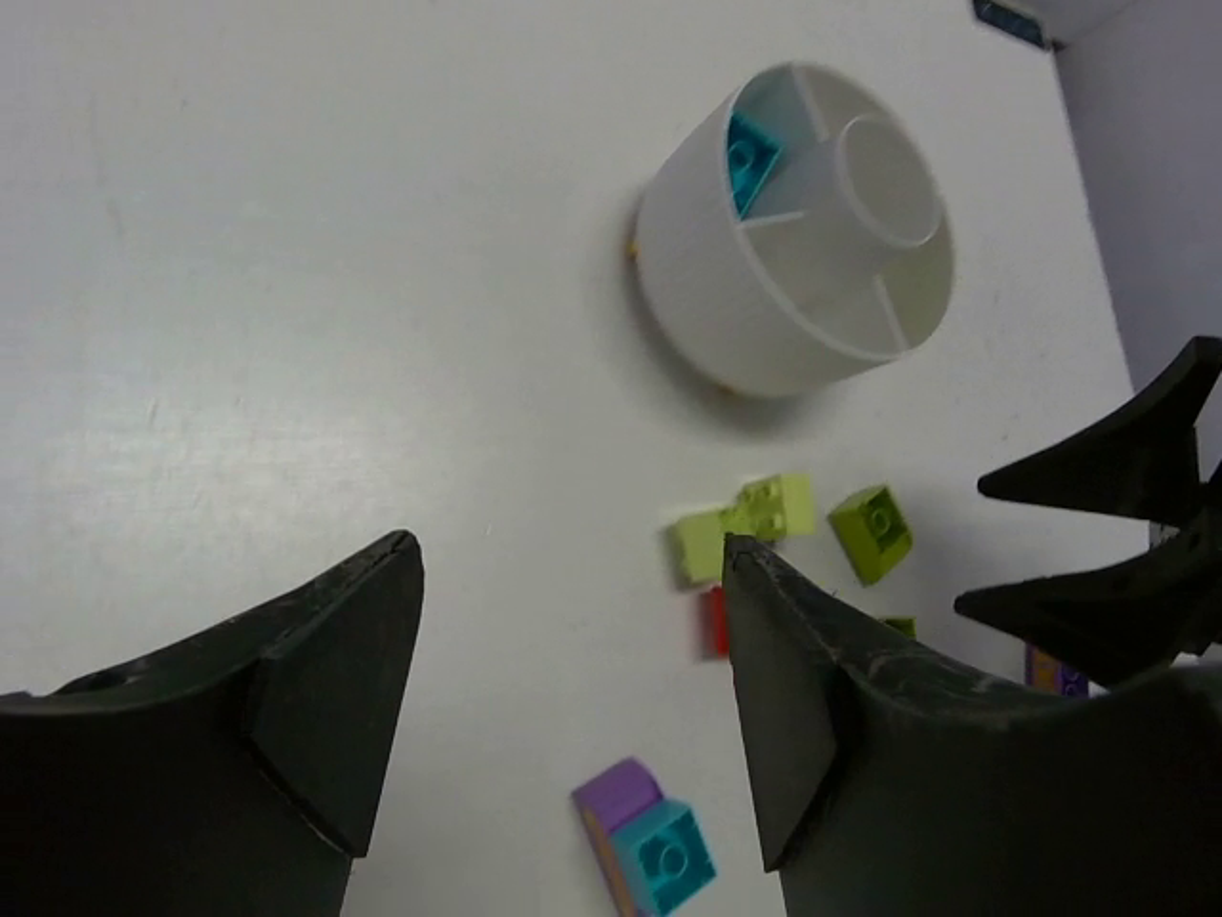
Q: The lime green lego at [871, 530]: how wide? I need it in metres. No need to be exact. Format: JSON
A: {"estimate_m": 0.04}
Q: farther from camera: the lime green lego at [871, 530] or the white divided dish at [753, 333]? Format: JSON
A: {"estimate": "lime green lego"}
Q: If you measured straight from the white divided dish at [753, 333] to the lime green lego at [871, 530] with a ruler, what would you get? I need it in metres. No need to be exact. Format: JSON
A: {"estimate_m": 0.15}
